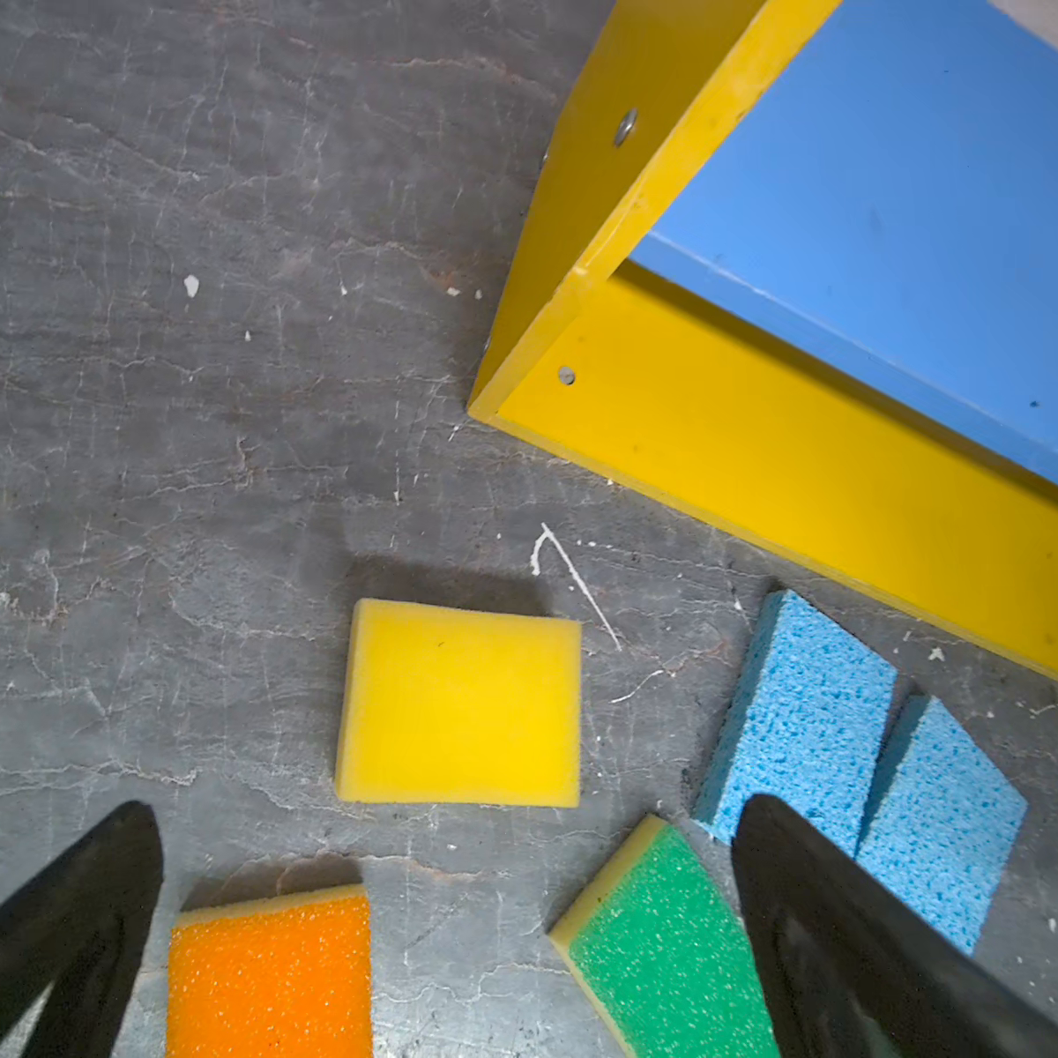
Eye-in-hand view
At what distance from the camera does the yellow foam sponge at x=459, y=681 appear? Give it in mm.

240 mm, roughly.

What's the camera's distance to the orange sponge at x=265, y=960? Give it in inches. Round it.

Around 8 in.

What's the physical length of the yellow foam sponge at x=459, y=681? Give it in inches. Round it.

Looks like 4 in.

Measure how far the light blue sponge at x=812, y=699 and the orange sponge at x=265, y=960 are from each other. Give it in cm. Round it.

About 27 cm.

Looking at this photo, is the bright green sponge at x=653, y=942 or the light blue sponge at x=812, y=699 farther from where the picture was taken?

The light blue sponge sits farther back.

